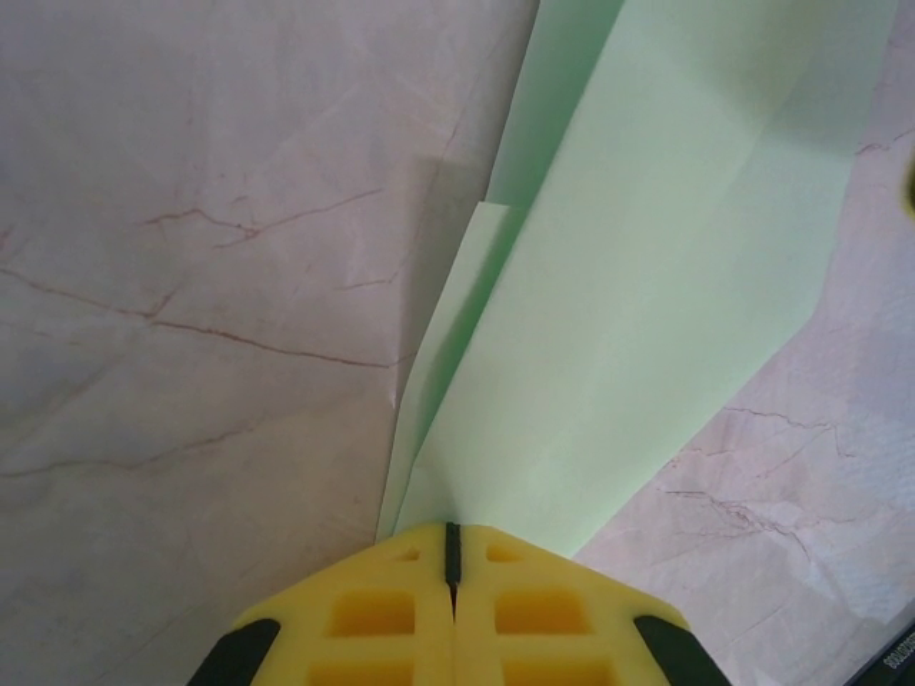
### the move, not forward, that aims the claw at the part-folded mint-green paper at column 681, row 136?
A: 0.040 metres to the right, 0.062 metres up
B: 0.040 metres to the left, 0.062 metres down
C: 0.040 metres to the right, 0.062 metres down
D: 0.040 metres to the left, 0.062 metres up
A

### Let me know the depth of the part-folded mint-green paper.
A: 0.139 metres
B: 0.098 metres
B

